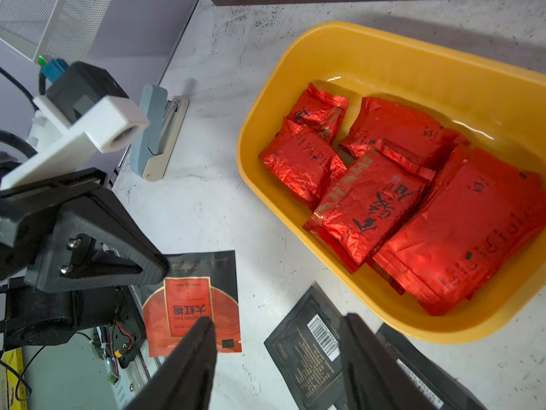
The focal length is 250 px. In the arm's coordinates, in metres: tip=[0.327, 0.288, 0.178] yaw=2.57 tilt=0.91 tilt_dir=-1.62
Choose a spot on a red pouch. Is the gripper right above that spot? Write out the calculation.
Red pouch: at (480, 217)
Where the gripper would land: (371, 294)
Gap right in the image ≈ 0.083 m
Gap up in the image ≈ 0.051 m
Image right, in the arm's axes = (cos(yaw), sin(yaw)) = (cos(2.57), sin(2.57)) = (-0.841, 0.541)
Image up, in the arm's axes = (-sin(yaw), cos(yaw)) = (-0.541, -0.841)
Move = gap right × image right + gap up × image up = 0.083 × (-0.841, 0.541) + 0.051 × (-0.541, -0.841) = (-0.097, 0.002) m
New position = tip + move = (0.327, 0.288) + (-0.097, 0.002) = (0.230, 0.290) m
Length of the move = √((-0.097)² + 0.002²) = 0.097 m
Lined up (within 0.02 m)? 0.097 ≥ 0.02, so no
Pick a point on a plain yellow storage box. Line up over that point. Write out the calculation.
Plain yellow storage box: at (521, 113)
Where the gripper would land: (371, 294)
Gap right in the image ≈ 0.116 m
Gap up in the image ≈ 0.114 m
Image right, in the arm's axes = (cos(yaw), sin(yaw)) = (cos(2.57), sin(2.57)) = (-0.841, 0.541)
Image up, in the arm's axes = (-sin(yaw), cos(yaw)) = (-0.541, -0.841)
Move = gap right × image right + gap up × image up = 0.116 × (-0.841, 0.541) + 0.114 × (-0.541, -0.841) = (-0.159, -0.033) m
New position = tip + move = (0.327, 0.288) + (-0.159, -0.033) = (0.168, 0.255) m
Length of the move = √((-0.159)² + (-0.033)²) = 0.162 m
Lined up before the move (within 0.02 m)? 0.162 ≥ 0.02, so no
